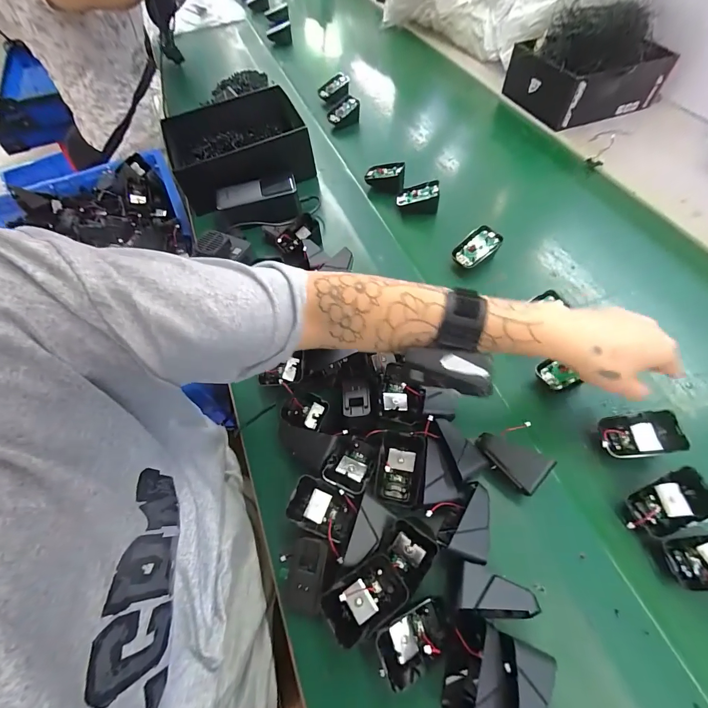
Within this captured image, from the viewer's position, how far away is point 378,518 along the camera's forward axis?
33.3 centimetres

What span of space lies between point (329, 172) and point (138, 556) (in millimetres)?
769

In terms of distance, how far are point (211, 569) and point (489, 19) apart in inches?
46.80

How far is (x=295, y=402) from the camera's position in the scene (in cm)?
41.9

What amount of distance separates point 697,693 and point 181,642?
0.42 metres

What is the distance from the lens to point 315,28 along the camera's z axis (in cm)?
115.4

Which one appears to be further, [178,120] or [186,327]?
[178,120]

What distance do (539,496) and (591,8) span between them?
851 millimetres

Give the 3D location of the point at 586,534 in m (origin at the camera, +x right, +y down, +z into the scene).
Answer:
(0.227, 0.176, 0.350)

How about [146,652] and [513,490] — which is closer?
[146,652]

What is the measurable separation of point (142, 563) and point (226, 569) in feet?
0.48

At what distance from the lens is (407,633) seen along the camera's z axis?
0.983ft

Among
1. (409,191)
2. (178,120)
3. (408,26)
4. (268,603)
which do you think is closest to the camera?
(268,603)

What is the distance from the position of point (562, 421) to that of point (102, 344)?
17.36 inches

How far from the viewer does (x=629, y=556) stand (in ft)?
1.10

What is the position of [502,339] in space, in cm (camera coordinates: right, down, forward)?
(12.3, -1.2, 29.6)

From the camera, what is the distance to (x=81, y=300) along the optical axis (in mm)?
181

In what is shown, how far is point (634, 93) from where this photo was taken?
702mm

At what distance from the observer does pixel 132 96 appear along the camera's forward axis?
2.838ft

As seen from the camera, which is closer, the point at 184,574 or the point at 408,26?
the point at 184,574

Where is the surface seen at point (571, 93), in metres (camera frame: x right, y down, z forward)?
(0.400, -0.480, 0.660)

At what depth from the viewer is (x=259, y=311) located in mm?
262

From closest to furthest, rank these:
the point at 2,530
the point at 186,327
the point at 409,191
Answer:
the point at 2,530, the point at 186,327, the point at 409,191
